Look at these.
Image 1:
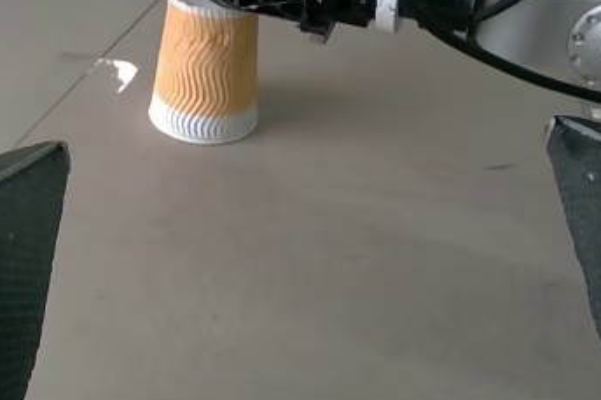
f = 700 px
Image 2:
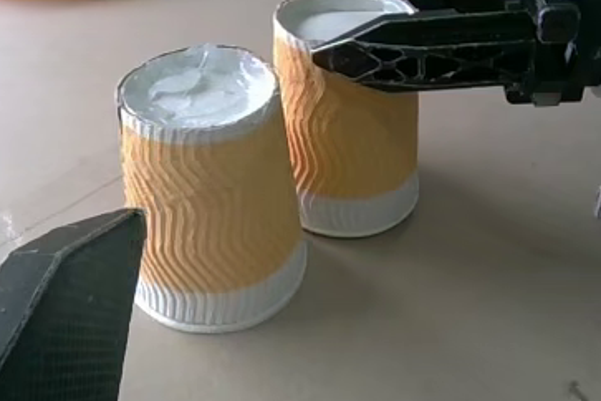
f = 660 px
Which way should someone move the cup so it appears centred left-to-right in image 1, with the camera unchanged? right
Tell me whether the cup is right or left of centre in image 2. left
